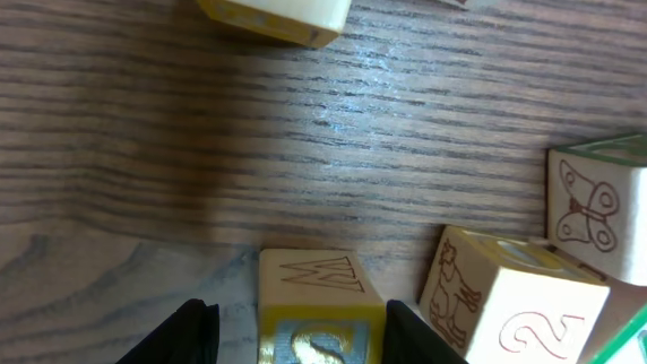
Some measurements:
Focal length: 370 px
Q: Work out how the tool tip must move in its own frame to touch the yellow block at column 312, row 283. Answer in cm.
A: 0.8 centimetres to the right, then 1.0 centimetres up, then 0.3 centimetres forward.
